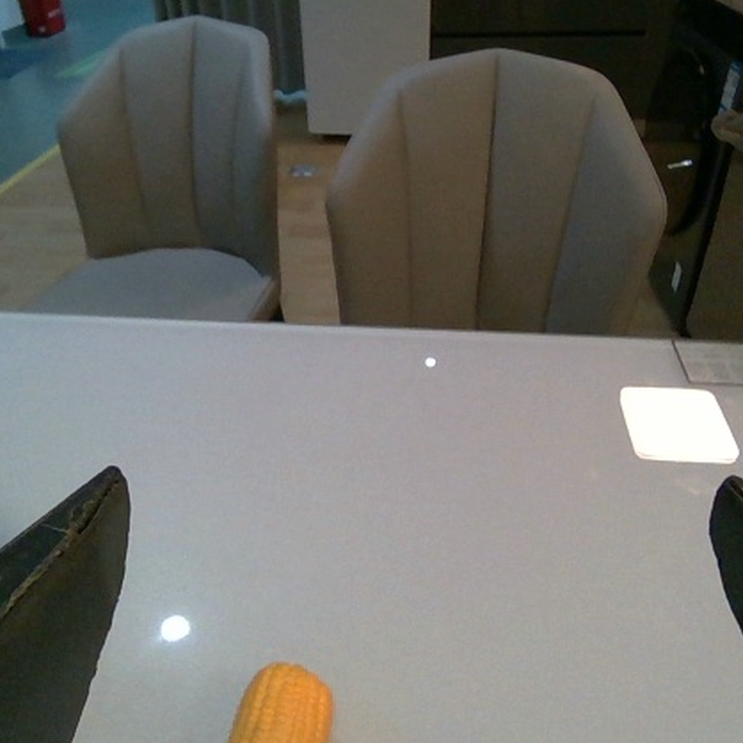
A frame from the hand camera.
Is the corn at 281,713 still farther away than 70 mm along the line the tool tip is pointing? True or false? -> true
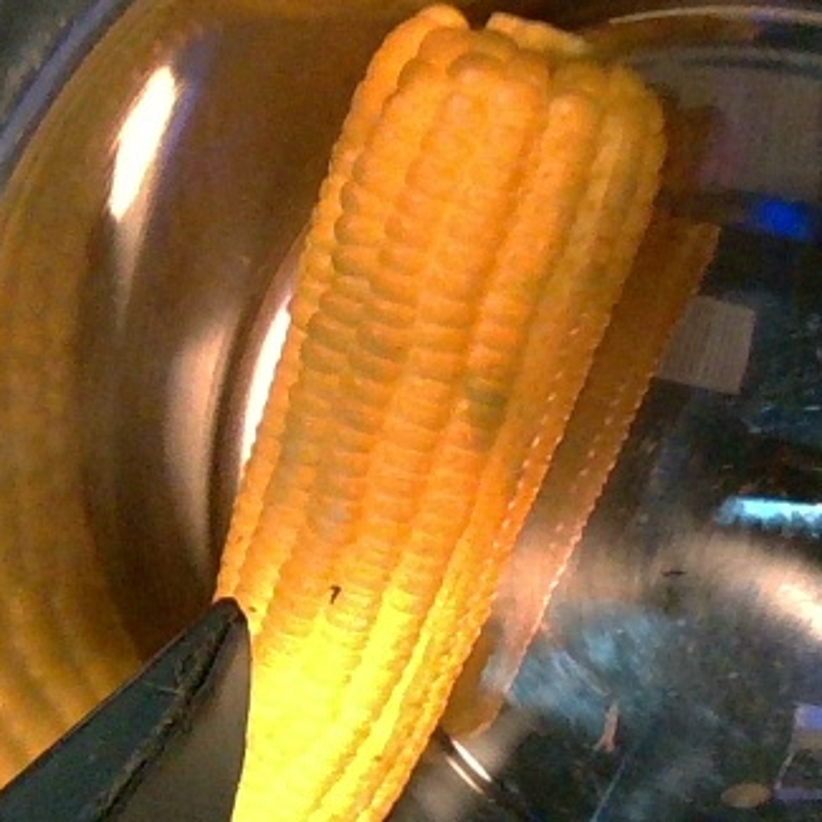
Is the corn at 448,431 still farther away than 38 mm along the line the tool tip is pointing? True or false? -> true
